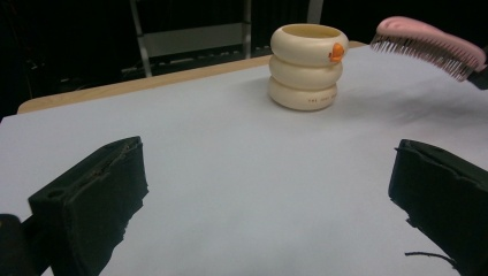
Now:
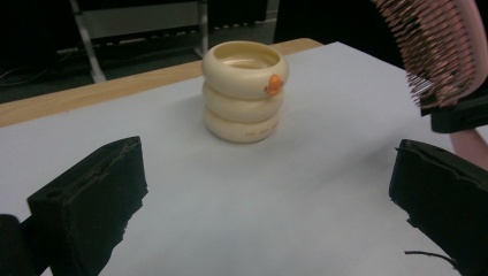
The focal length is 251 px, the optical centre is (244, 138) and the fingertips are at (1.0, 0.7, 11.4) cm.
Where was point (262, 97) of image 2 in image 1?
[325, 64]
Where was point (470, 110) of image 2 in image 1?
out of view
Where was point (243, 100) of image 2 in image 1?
[308, 68]
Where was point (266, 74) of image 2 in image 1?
[330, 42]
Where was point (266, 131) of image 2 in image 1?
[327, 99]
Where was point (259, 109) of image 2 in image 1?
[322, 76]
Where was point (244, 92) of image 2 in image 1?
[310, 58]
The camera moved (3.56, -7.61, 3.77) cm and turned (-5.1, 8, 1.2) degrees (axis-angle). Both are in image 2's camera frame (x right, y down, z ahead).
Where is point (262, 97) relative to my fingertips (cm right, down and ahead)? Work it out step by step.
Match in image 1: (325, 64)
Lens distortion: small
Corrected for the turn = (325, 64) rotated by (5.1, -8, -1.2) degrees = (288, 41)
Disparity in y = 41 - 97 = -56 px
Pixels from centre = 41 - 138 = -97 px
Depth = (focal length * move down - pixels from centre * move ahead) / disparity = (251 * (-7.61) - (-97) * 3.77) / (-56) = (-1910.11 - (-365.69)) / (-56) = -1544.42 / (-56) = 27.6 cm
Right of the camera = (x - centre x) * depth / focal length = (262 - 244) * 27.6 / 251 = 2.0 cm
Down from the camera = (y - centre y) * depth / focal length = (97 - 138) * 27.6 / 251 = -4.5 cm
Offset = (right, down, depth) - fingertips = (2.0, -4.5, 27.6) - (1.0, 0.7, 11.4) = (1.0, -5.2, 16.2) cm
Would closing now pinch that exact spot? no
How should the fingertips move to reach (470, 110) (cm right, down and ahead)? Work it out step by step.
Match in image 1: out of view, so can't triangulate
Estimated depth ~ 18.7 cm
Right of the camera ~ 17.1 cm
Down from the camera ~ -2.1 cm
Offset = (right, down, depth) - fingertips = (17.1, -2.1, 18.7) - (1.0, 0.7, 11.4) = (16.1, -2.8, 7.3) cm
Would closing now pinch that exact spot? no
